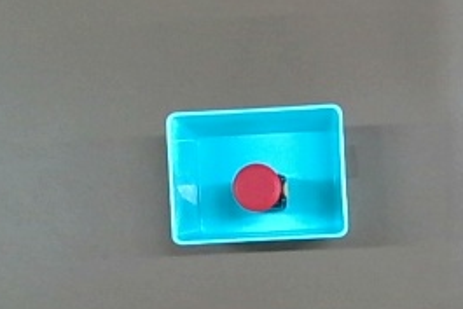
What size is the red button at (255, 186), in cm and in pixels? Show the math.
Actual size ≈ 3.9 cm
Opposite edges: (233, 186), (282, 186)
Apparent size = 282 − 233 = 49 px
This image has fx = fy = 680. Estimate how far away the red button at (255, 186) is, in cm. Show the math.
Distance = focal length × actual size / apparent size = 680 × 3.9 / 49 = 54.1 cm
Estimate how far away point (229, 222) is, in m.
0.624
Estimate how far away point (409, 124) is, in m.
0.618
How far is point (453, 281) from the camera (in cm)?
61.9
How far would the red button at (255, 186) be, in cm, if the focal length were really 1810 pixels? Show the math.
Distance = focal length × actual size / apparent size = 1810 × 3.9 / 49 = 144.1 cm
